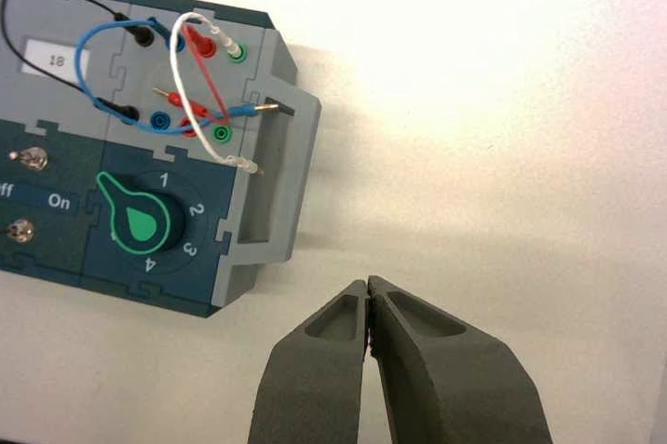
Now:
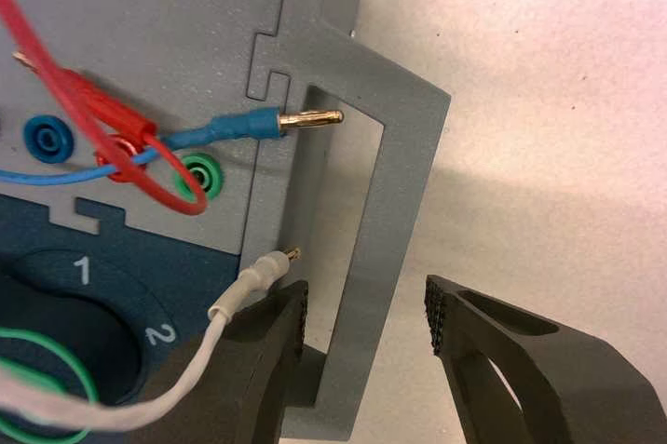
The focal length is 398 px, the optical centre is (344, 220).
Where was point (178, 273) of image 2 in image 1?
[208, 177]
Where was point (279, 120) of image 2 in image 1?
[255, 107]
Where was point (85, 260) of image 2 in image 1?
[165, 174]
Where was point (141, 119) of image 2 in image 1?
[201, 107]
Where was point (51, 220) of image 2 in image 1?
[154, 156]
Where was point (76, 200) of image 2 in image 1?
[166, 147]
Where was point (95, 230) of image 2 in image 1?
[173, 160]
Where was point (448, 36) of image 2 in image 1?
[341, 95]
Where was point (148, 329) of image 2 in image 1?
[191, 207]
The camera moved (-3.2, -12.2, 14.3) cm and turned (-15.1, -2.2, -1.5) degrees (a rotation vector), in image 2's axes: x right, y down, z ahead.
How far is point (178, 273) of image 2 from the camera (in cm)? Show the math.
Same point in image 1: (208, 177)
Lens distortion: small
Corrected for the turn = (208, 177) rotated by (15.1, 2.2, 1.5) degrees = (219, 63)
Disparity in y = 63 − 273 = -210 px
Pixels from centre = 63 − 220 = -157 px
Depth = (focal length × move down − pixels from centre × move ahead) / disparity = (398 × (-12.2) − (-157) × 14.3) / (-210) = (-4855.6 − (-2245.1)) / (-210) = -2610.5 / (-210) = 12.4 cm
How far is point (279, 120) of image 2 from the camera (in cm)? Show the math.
Same point in image 1: (255, 107)
Lens distortion: small
Corrected for the turn = (255, 107) rotated by (15.1, 2.2, 1.5) degrees = (266, -20)
Disparity in y = -20 − 120 = -140 px
Pixels from centre = -20 − 220 = -240 px
Depth = (focal length × move down − pixels from centre × move ahead) / disparity = (398 × (-12.2) − (-240) × 14.3) / (-140) = (-4855.6 − (-3432)) / (-140) = -1423.6 / (-140) = 10.2 cm
